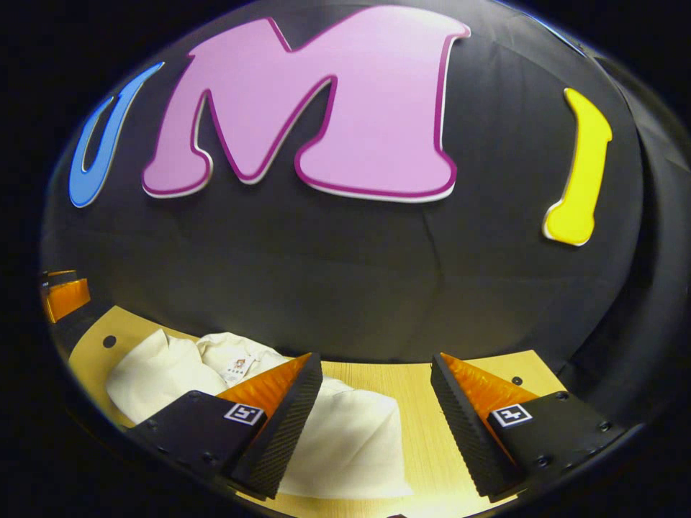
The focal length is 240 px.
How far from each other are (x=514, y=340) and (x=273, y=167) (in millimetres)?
530

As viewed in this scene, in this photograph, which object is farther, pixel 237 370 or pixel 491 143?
pixel 237 370

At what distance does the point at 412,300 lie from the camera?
0.961ft

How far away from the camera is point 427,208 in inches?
8.90

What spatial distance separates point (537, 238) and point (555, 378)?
1.176ft

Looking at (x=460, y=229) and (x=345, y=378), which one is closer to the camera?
(x=460, y=229)

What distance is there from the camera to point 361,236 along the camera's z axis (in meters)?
0.246

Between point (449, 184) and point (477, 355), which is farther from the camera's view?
point (477, 355)

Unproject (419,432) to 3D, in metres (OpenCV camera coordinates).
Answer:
(0.091, 0.277, 0.222)

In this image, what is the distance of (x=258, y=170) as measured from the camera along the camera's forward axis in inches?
8.00

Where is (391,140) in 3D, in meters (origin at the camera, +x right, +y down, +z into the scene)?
(0.040, -0.128, 0.188)

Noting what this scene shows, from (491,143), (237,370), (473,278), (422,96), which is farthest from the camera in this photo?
(237,370)

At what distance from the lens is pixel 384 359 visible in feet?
1.223

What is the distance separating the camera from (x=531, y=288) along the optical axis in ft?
0.935

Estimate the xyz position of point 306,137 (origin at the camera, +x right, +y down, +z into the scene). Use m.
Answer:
(-0.041, -0.130, 0.188)

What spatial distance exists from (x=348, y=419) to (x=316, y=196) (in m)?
0.305

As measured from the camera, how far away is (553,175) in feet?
0.639

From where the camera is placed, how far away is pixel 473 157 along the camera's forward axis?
0.647 feet

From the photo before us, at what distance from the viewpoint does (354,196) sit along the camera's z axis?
0.219 metres

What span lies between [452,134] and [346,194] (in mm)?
134

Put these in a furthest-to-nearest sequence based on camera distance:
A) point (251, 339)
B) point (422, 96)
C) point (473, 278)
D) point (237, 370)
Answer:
point (251, 339) > point (237, 370) > point (473, 278) > point (422, 96)

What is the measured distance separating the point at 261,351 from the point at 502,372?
0.456m

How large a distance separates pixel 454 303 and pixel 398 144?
0.249 m
